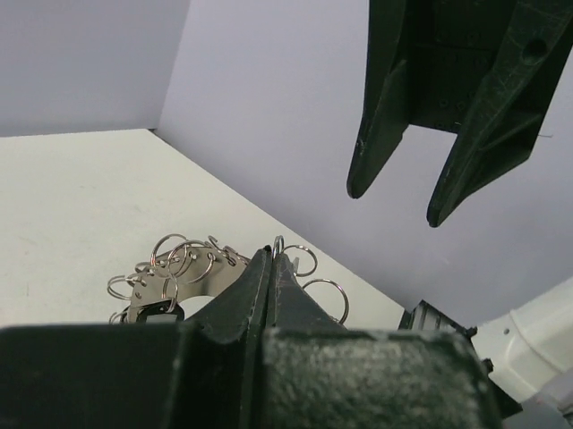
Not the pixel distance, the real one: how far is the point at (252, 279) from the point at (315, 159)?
roughly 63.1 cm
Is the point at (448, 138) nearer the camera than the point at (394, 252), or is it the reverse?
the point at (448, 138)
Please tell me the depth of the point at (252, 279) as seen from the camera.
roughly 10.8 cm
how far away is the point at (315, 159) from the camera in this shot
roughly 71.9 cm
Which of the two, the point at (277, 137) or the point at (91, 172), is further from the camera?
the point at (277, 137)
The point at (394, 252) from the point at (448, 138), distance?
roughly 23.3 cm
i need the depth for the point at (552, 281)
roughly 58.2 cm
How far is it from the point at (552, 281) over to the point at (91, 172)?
roughly 80.4 cm
